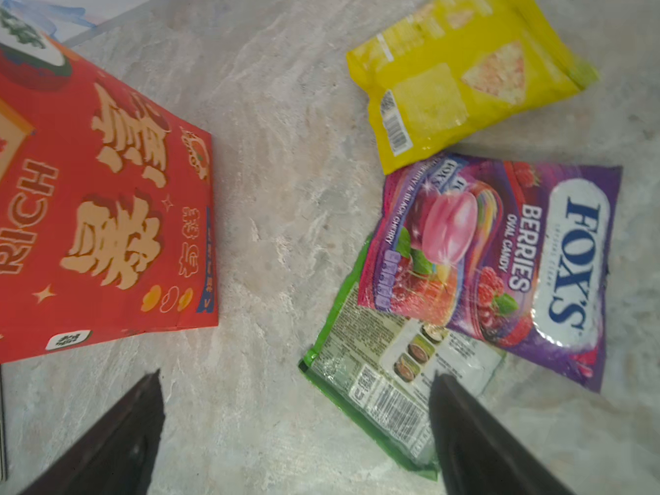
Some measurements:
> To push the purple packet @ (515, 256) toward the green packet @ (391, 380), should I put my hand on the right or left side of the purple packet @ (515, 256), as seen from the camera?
Right.
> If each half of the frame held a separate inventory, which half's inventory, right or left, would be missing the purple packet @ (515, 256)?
Left.
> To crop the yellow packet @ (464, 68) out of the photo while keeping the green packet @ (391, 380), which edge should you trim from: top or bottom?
Top.
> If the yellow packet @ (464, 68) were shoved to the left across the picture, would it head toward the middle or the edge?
The middle.
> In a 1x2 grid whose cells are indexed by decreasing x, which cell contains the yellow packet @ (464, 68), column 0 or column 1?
Column 0.
